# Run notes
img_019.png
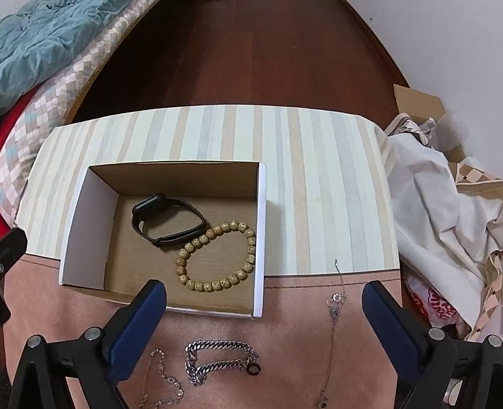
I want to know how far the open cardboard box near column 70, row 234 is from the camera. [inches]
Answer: roughly 7.0 inches
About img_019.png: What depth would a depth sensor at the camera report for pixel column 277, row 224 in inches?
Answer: roughly 9.8 inches
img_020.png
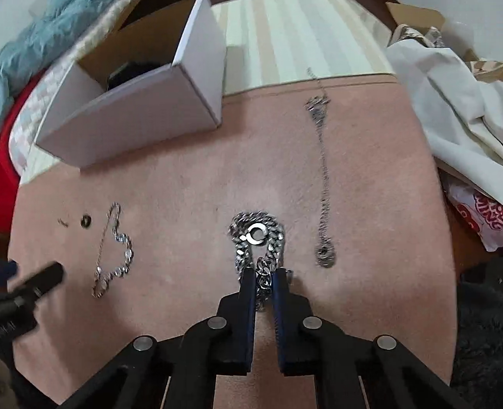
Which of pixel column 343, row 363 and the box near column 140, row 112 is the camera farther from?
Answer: the box near column 140, row 112
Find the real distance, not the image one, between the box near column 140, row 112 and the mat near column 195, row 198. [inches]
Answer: roughly 3.0 inches
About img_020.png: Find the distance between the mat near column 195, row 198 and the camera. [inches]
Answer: roughly 6.7 inches
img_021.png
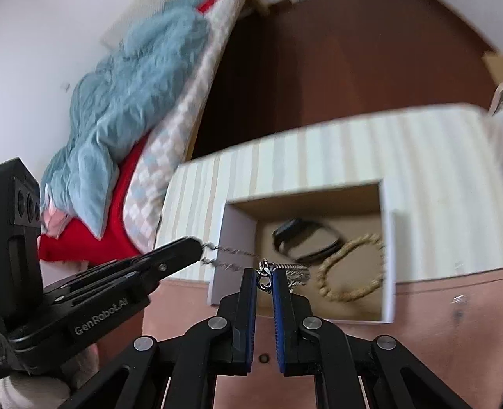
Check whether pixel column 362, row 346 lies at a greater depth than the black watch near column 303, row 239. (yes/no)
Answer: no
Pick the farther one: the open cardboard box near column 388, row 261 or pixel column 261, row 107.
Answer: pixel column 261, row 107
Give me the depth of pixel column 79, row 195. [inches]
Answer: roughly 20.2 inches
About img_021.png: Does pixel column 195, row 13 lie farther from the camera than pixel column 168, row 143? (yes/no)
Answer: yes
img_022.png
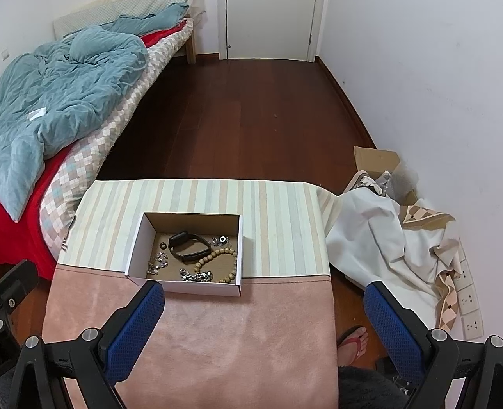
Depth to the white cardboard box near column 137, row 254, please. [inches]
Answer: roughly 14.5 inches
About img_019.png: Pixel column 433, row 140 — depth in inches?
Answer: roughly 25.1 inches
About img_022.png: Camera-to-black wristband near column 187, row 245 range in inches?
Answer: roughly 17.2 inches
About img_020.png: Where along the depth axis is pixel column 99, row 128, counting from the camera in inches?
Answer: roughly 6.4 inches
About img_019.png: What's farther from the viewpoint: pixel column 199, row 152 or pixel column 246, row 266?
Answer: pixel column 199, row 152
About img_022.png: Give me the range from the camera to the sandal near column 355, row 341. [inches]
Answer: roughly 25.5 inches
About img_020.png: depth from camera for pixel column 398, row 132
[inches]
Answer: roughly 5.8 inches
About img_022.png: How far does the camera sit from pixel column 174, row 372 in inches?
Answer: roughly 11.9 inches
